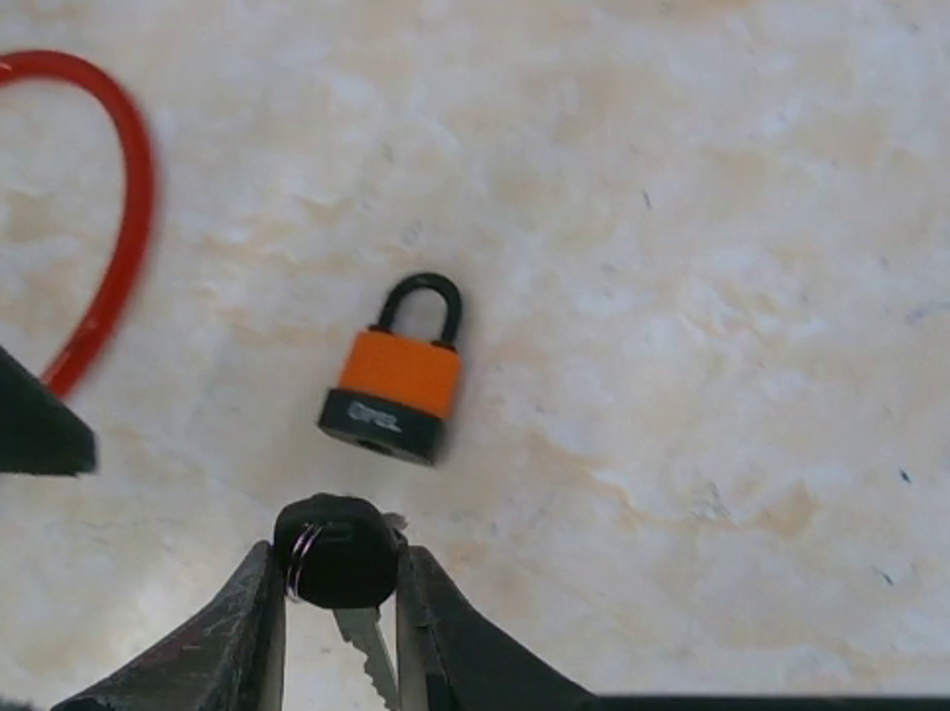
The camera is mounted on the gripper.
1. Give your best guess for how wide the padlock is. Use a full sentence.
For the padlock, the width is 42 millimeters.
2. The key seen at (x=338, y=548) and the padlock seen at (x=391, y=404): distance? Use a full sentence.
The key seen at (x=338, y=548) and the padlock seen at (x=391, y=404) are 139 millimeters apart.
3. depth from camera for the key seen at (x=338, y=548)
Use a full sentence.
The camera's distance to the key seen at (x=338, y=548) comes out to 145 millimeters.
